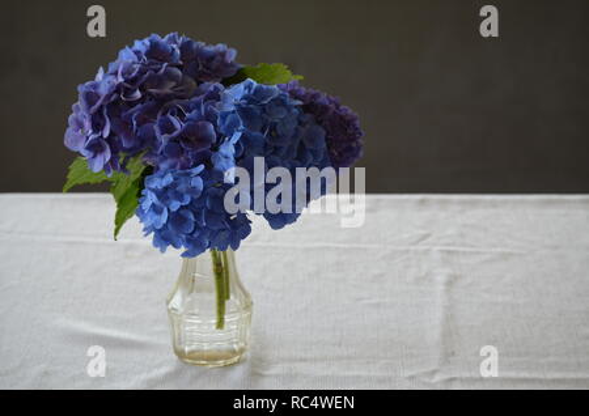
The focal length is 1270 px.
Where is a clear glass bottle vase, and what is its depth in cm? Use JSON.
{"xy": [210, 310], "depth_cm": 139.8}
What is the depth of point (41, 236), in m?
1.78
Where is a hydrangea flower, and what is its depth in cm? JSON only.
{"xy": [140, 96], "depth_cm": 125.8}
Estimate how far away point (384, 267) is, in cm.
167.3
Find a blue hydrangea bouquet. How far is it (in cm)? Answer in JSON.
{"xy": [198, 138], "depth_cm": 125.1}
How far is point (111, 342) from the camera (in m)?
1.46
